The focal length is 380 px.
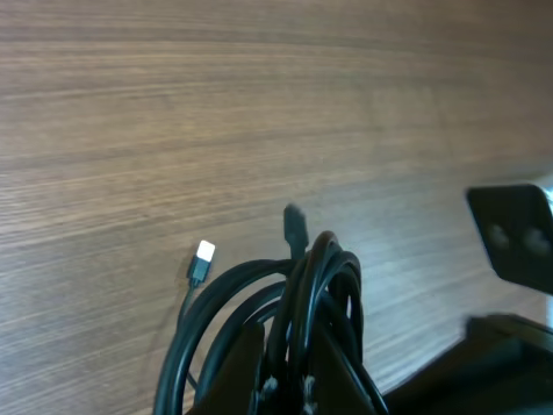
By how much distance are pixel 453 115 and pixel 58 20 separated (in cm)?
41.7

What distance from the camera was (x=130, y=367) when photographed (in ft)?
0.834

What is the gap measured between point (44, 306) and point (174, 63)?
0.214m

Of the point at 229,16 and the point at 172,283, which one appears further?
the point at 229,16

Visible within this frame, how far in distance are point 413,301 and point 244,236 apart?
17.6cm

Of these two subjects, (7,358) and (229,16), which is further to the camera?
(229,16)

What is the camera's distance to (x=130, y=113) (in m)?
0.301

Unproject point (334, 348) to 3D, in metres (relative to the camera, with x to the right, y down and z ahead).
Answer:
(0.012, 0.029, 0.078)

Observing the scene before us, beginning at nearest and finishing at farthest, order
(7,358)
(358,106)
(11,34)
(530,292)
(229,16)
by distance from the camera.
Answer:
1. (7,358)
2. (11,34)
3. (229,16)
4. (358,106)
5. (530,292)

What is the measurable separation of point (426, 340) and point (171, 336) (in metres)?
0.234

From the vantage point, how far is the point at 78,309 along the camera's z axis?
252mm

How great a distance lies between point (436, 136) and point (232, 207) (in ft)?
0.859

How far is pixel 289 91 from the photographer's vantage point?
0.366 metres

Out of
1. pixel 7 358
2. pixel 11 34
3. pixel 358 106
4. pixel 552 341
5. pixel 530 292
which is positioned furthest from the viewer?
pixel 530 292

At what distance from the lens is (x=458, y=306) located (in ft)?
1.232

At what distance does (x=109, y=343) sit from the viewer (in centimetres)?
25.3

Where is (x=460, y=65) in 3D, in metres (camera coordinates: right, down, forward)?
(0.241, -0.185, 0.484)

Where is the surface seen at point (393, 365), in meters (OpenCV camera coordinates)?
(0.104, 0.140, 0.330)

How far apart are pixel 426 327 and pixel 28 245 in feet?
1.102

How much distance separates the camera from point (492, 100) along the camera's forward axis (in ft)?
1.606

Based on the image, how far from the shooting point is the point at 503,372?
0.110 m

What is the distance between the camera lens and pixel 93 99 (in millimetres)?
293
